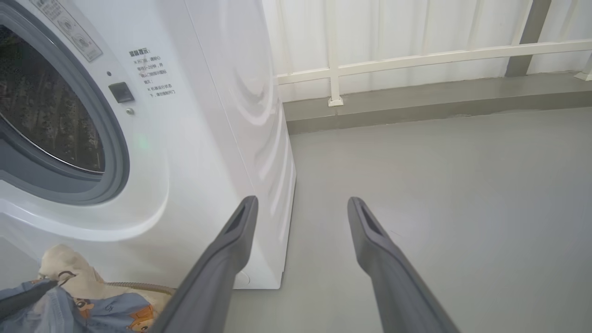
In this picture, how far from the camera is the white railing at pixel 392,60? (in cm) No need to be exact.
101 cm or so.
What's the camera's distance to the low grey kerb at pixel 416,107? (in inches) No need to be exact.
About 39 in from the camera.
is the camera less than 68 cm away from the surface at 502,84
no
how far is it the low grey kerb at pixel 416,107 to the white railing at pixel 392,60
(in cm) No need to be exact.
Approximately 24 cm.
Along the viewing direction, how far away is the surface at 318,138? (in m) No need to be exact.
That's 1.06 m.
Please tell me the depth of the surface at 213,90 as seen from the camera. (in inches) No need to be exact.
Close to 11 in.
